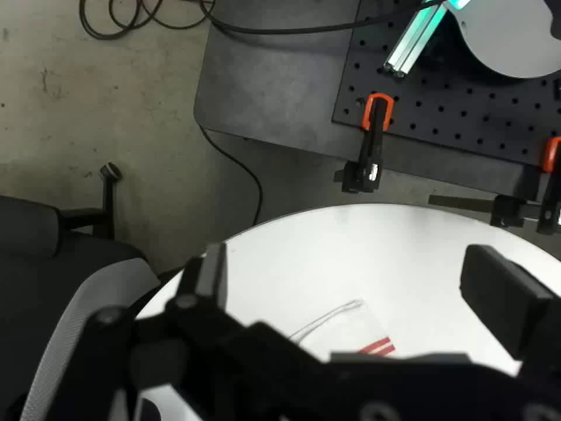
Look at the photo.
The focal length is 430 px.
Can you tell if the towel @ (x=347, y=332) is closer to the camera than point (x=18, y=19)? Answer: Yes.
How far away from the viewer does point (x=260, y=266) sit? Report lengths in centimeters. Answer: Around 63.9 centimeters.
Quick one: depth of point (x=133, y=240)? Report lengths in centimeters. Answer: Around 140.6 centimeters.
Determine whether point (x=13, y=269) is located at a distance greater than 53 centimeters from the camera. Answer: Yes.
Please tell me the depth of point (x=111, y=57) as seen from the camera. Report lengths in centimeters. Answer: Around 135.8 centimeters.
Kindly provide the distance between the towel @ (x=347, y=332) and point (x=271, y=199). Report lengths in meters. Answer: Around 0.788 meters.
